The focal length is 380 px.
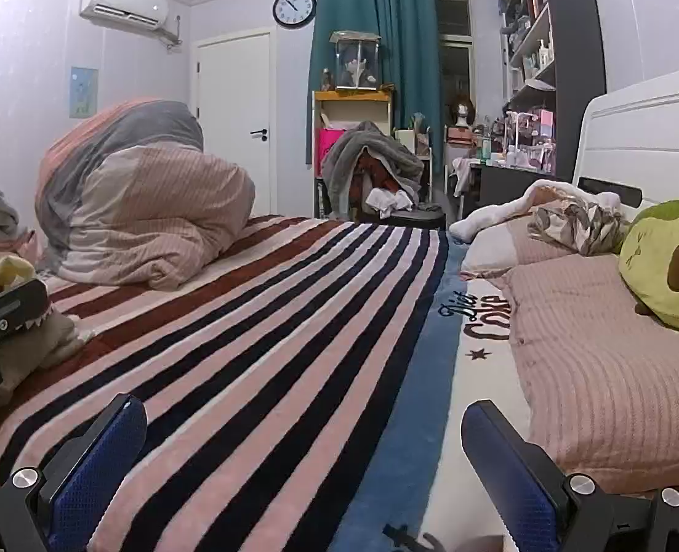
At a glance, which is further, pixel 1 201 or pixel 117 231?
pixel 117 231

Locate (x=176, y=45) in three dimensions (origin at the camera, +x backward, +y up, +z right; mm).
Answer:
(-3022, 2321, -1545)

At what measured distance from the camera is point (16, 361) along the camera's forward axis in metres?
0.36

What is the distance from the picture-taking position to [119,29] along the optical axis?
229.1 centimetres

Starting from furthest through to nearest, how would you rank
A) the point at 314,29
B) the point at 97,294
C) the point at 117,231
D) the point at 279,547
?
the point at 314,29 > the point at 117,231 > the point at 97,294 > the point at 279,547

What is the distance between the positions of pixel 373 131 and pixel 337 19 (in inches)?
58.10

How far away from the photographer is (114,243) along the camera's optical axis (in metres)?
0.78

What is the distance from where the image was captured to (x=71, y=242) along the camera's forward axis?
2.620 ft

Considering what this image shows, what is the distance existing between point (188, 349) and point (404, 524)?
1.319ft

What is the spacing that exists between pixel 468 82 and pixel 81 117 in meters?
3.09

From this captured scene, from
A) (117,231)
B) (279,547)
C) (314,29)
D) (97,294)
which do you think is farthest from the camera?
(314,29)

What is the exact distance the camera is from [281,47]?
118.61 inches

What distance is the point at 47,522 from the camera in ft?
0.18

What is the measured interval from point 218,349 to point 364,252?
668mm

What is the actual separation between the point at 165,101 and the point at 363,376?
3.308 ft

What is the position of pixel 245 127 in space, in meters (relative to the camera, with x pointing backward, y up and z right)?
(-3.340, 1.415, -0.859)

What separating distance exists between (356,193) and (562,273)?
166.2cm

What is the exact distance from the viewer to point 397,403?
0.44 meters

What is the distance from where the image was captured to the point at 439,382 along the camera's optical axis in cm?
48.7

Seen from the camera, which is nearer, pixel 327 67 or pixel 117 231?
pixel 117 231

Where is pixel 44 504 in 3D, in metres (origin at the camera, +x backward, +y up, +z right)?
(-0.056, -0.053, -0.067)

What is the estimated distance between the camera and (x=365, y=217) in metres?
2.23

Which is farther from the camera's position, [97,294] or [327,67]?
[327,67]
